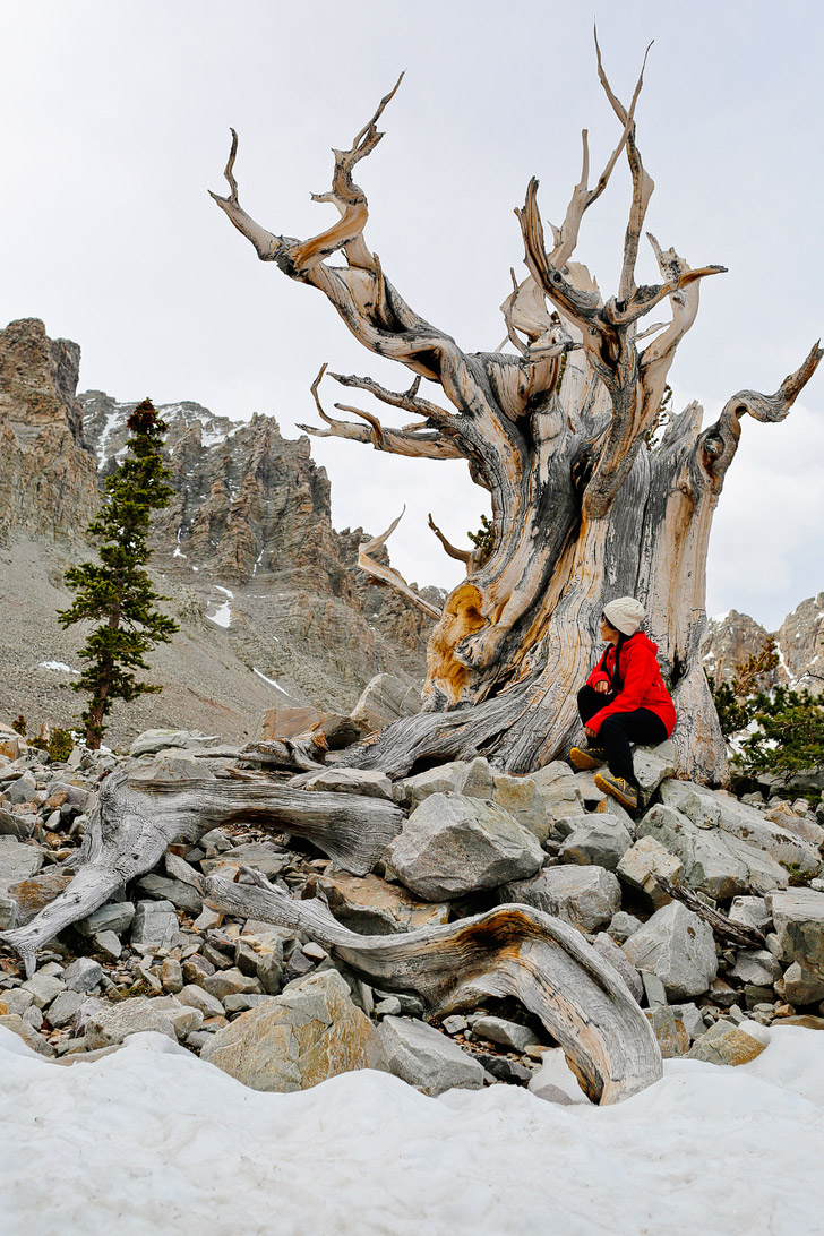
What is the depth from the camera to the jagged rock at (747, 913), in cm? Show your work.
Opposite edges: (727, 914), (771, 914)
Real size across the view ≈ 23.3 cm
Size in pixels = 771 - 727 = 44 px
Focal length ≈ 750 px
Depth = focal length * real size / size in pixels = 750 * 23.3 / 44 = 397.2 cm
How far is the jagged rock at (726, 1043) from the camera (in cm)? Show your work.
Opposite edges: (692, 1045), (766, 1045)
Real size across the view ≈ 26.8 cm
Size in pixels = 766 - 692 = 74 px
Depth = focal length * real size / size in pixels = 750 * 26.8 / 74 = 271.6 cm
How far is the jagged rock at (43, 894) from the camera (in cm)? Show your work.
Opposite edges: (16, 899), (72, 875)
Real size across the view ≈ 29.3 cm
Size in pixels = sqrt((72 - 16)^2 + (899 - 875)^2) = 61 px
Depth = focal length * real size / size in pixels = 750 * 29.3 / 61 = 360.2 cm
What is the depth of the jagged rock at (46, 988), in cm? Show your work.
Opposite edges: (34, 1003), (60, 979)
Real size across the view ≈ 13.3 cm
Size in pixels = sqrt((60 - 34)^2 + (1003 - 979)^2) = 35 px
Depth = focal length * real size / size in pixels = 750 * 13.3 / 35 = 285.0 cm
